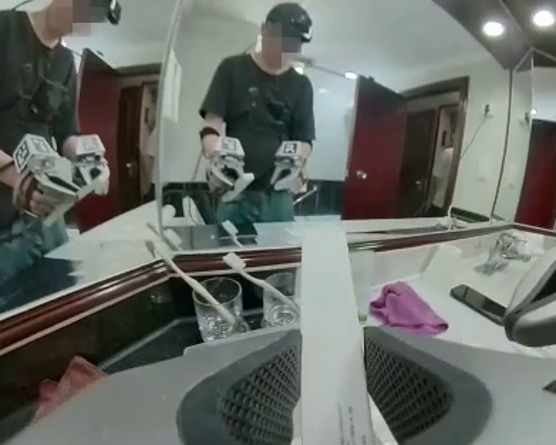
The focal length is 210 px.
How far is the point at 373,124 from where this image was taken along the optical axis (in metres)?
1.61

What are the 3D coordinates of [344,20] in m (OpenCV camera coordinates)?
(0.375, -1.397, 1.094)

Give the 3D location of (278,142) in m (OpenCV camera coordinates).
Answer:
(-0.008, -0.363, 0.956)

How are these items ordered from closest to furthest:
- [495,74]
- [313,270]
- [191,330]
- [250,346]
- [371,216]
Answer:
[250,346] < [313,270] < [191,330] < [495,74] < [371,216]

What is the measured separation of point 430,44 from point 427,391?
2.01 m

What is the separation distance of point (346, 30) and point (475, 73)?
3.385ft

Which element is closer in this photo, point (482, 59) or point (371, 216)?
point (482, 59)

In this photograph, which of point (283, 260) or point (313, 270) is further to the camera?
point (283, 260)

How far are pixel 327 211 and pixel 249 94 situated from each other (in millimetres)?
2189

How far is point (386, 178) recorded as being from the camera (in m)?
1.83

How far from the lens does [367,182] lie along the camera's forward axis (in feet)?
5.82

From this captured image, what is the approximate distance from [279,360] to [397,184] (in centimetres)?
221.6

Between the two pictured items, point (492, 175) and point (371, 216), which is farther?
point (371, 216)

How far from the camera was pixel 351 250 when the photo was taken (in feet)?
1.28

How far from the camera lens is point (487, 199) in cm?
102.4

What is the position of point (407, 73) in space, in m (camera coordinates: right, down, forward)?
(1.180, -1.485, 1.574)

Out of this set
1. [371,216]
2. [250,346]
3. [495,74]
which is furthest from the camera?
[371,216]

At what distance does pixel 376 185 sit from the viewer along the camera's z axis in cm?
182.0

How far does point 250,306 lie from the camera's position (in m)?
0.42

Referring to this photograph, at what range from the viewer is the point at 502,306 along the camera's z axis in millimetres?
332

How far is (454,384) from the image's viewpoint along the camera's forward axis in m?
0.04

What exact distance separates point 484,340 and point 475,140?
60.09 inches
